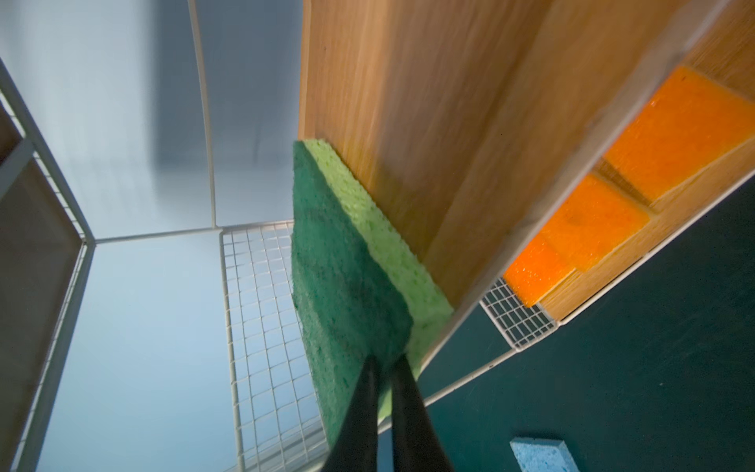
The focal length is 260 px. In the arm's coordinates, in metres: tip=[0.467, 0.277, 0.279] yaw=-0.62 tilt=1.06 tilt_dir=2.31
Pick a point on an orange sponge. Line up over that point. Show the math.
Orange sponge: at (538, 269)
Where the gripper would land: (654, 242)
Error right in the picture ≈ -0.073 m
Error up in the picture ≈ -0.046 m
Picture right, in the arm's axes = (cos(yaw), sin(yaw)) = (cos(-0.62), sin(-0.62)) = (0.814, -0.581)
Picture up, in the arm's axes = (-sin(yaw), cos(yaw)) = (0.581, 0.814)
Move = error right * picture right + error up * picture up = -0.073 * (0.814, -0.581) + (-0.046) * (0.581, 0.814) = (-0.086, 0.005) m
New position = tip + move = (0.467, 0.277) + (-0.086, 0.005) = (0.381, 0.282) m
Length of the move = sqrt((-0.086)^2 + 0.005^2) = 0.086 m
Lined up before the move (within 0.02 m)? 0.086 >= 0.02, so no
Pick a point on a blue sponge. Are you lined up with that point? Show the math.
Blue sponge: at (541, 454)
Where the gripper would land: (654, 242)
Error right in the picture ≈ -0.043 m
Error up in the picture ≈ -0.269 m
Picture right, in the arm's axes = (cos(yaw), sin(yaw)) = (cos(-0.62), sin(-0.62)) = (0.814, -0.581)
Picture up, in the arm's axes = (-sin(yaw), cos(yaw)) = (0.581, 0.814)
Move = error right * picture right + error up * picture up = -0.043 * (0.814, -0.581) + (-0.269) * (0.581, 0.814) = (-0.191, -0.194) m
New position = tip + move = (0.467, 0.277) + (-0.191, -0.194) = (0.276, 0.083) m
Length of the move = sqrt((-0.191)^2 + (-0.194)^2) = 0.272 m
Lined up (within 0.02 m)? 0.272 >= 0.02, so no
